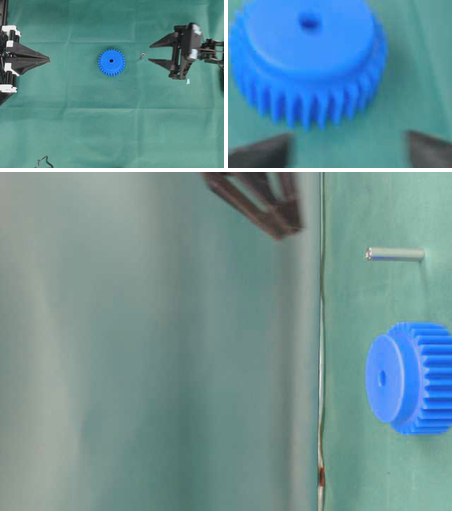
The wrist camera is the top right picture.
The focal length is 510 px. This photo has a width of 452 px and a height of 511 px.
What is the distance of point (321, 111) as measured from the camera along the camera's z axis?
10.67 inches

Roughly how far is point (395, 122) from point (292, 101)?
2.48 inches

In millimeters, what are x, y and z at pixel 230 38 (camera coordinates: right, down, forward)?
(-61, -25, 290)

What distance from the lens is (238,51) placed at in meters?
0.280

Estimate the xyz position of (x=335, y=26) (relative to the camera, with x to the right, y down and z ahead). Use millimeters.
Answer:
(-3, -31, 276)

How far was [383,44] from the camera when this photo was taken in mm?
289

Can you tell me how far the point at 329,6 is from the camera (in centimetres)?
28.4

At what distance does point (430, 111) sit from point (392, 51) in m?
0.048

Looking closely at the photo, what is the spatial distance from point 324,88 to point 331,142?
0.112ft

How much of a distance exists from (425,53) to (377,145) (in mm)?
74

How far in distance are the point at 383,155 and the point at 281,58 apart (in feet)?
0.250

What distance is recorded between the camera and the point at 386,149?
28.0cm

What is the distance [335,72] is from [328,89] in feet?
0.034

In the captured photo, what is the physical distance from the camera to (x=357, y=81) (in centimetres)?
27.1

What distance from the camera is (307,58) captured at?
264 millimetres

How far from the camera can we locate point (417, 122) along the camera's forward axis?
291 mm

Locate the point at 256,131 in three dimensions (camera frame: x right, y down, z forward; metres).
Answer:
(-0.046, 0.026, 0.281)

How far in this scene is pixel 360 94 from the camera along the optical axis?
276mm
